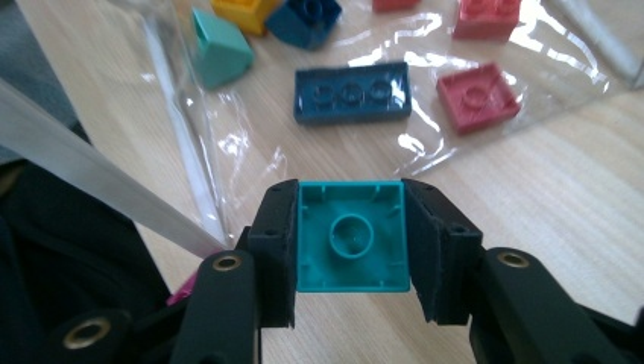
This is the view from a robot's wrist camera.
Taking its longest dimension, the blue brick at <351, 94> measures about 6.4 centimeters.
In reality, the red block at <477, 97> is 3.4 centimeters wide.
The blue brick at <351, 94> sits 18.6 centimeters from the camera.
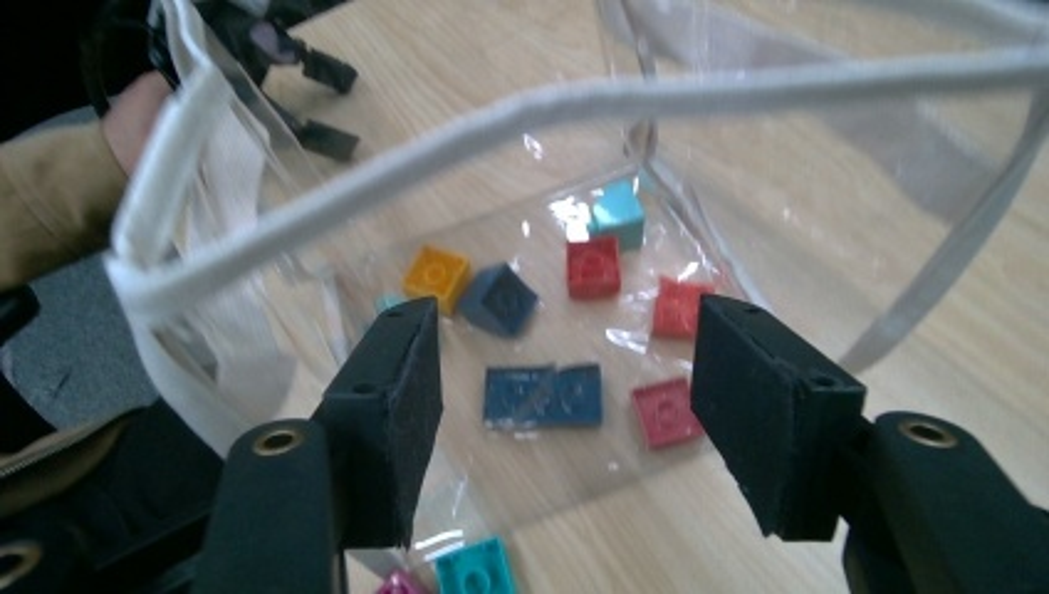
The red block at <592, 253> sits 31.9 centimeters from the camera.
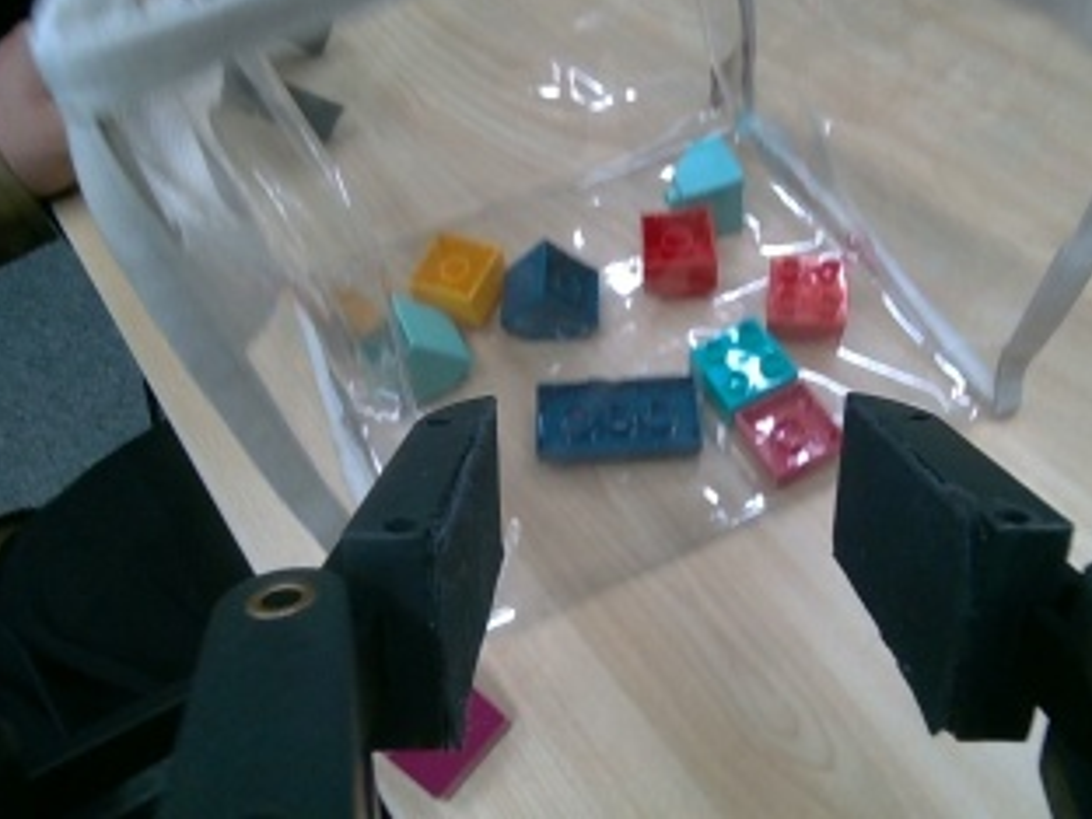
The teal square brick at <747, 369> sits 29.5 centimeters from the camera.
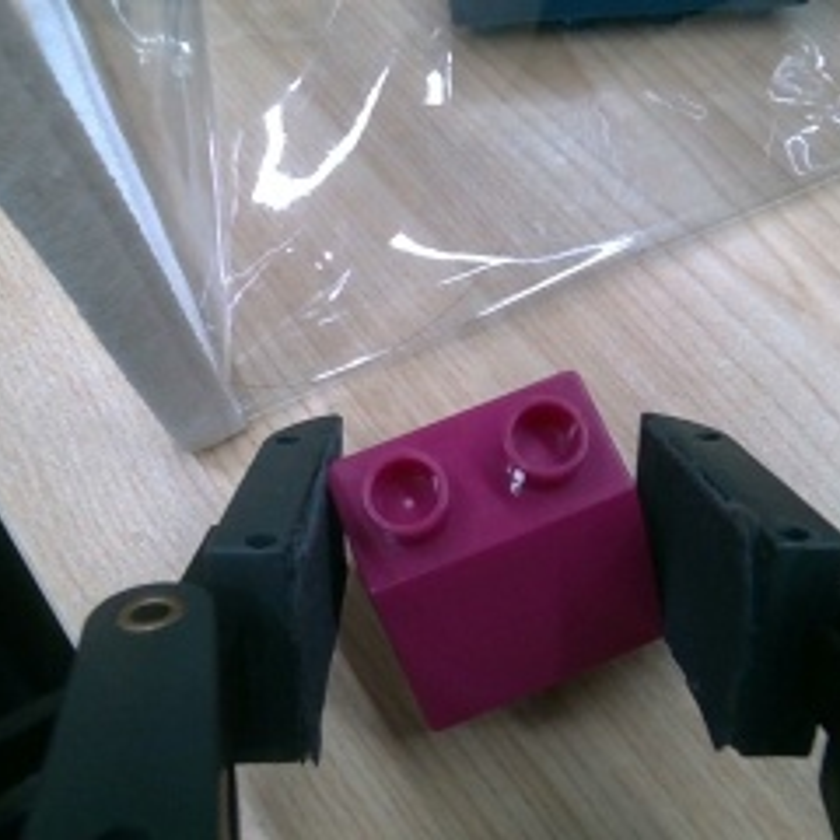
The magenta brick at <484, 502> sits 8.0 centimeters from the camera.
